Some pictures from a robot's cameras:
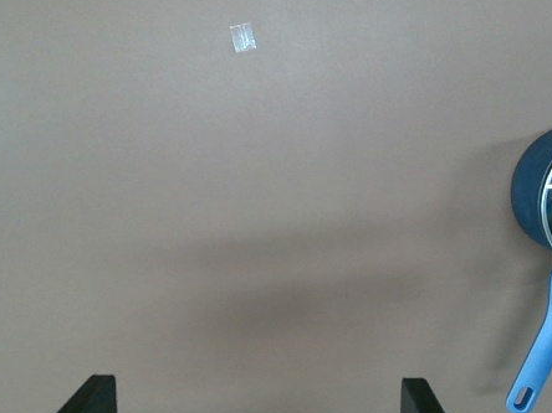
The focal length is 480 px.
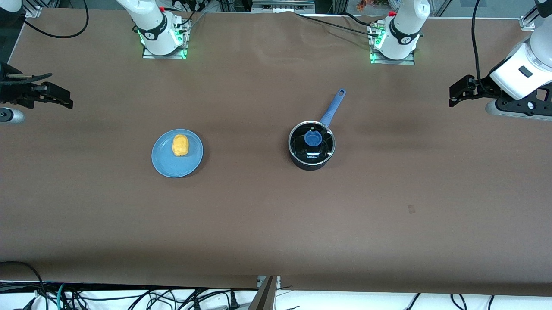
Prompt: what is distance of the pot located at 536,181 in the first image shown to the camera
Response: 50.4 cm

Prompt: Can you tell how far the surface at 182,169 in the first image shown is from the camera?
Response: 58.2 cm

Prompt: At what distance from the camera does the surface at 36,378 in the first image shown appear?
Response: 63.9 cm

